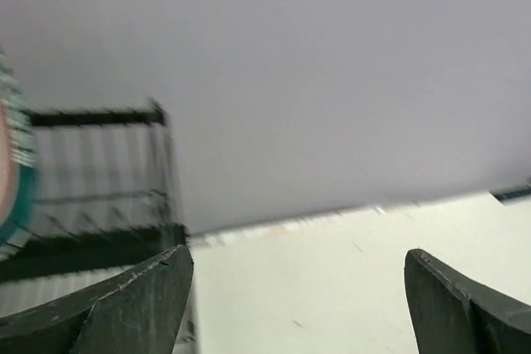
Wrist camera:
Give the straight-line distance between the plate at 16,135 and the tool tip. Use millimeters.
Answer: 354 millimeters
